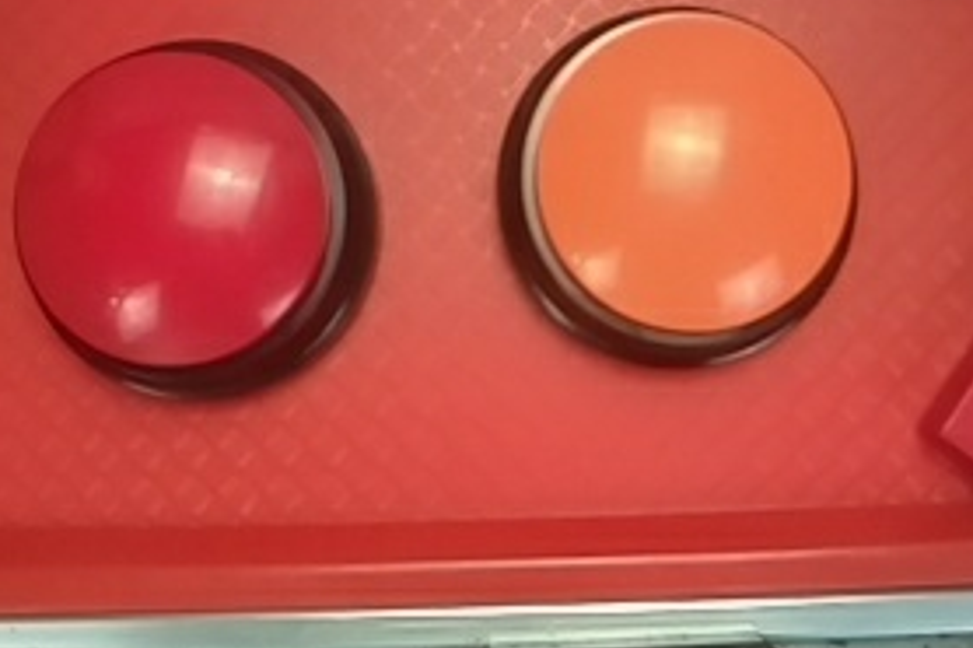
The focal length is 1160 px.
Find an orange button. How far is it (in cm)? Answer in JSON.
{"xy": [680, 176], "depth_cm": 26.2}
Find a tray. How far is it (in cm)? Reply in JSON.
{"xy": [428, 446], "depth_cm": 29.2}
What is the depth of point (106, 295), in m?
0.260
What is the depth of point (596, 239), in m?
0.261
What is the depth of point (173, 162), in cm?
25.8
